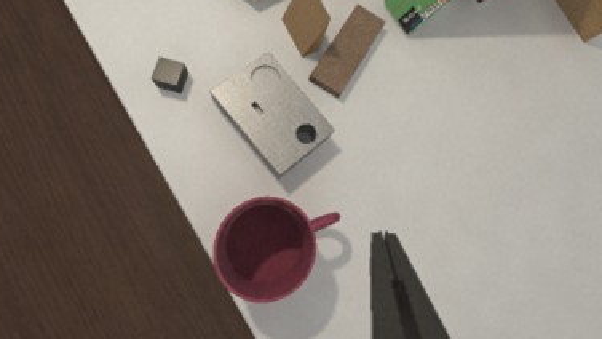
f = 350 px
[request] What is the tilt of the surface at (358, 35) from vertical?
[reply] 90 deg.
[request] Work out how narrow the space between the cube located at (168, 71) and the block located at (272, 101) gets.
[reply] 3.9 centimeters.
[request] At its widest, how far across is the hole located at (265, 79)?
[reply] 3.5 centimeters.
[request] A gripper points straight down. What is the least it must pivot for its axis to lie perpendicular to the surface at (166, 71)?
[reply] 0 deg.
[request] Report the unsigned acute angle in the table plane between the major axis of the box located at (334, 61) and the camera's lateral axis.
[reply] 59 deg.
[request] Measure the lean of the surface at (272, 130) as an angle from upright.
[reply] 90 deg.
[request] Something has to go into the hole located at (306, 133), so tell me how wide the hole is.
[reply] 2.4 centimeters.
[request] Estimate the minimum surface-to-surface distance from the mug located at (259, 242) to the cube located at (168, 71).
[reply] 15.8 centimeters.
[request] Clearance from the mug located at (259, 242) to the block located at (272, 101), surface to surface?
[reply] 2.8 centimeters.
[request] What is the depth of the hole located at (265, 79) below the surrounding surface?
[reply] 0.4 centimeters.
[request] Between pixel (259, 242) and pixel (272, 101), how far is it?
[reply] 16.1 centimeters.
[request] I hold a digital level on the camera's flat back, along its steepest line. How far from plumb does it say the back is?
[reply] 80 deg.
